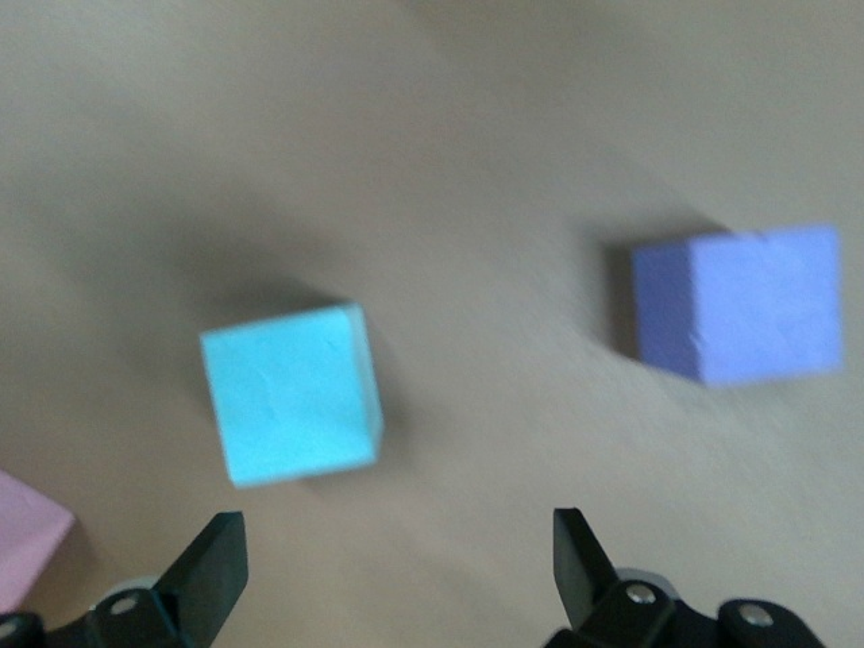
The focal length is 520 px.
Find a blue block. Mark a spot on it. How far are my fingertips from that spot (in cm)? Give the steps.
Where the fingertips would meet: pixel (400, 516), depth ≈ 16.4 cm
Blue block: pixel (736, 309), depth ≈ 20.9 cm
Forward = object depth - fingertip depth = 20.9 - 16.4 = 4.5 cm
Right of the fingertips ≈ 13.2 cm
Down from the fingertips ≈ -6.6 cm
Straight-line distance = sqrt(forward^2 + right^2 + down^2) = sqrt(4.5^2 + 13.2^2 + (-6.6)^2) = 15.4 cm
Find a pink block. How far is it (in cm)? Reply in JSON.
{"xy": [34, 523], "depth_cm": 26.8}
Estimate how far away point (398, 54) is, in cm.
25.6
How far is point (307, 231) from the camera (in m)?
0.260
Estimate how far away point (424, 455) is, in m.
0.270
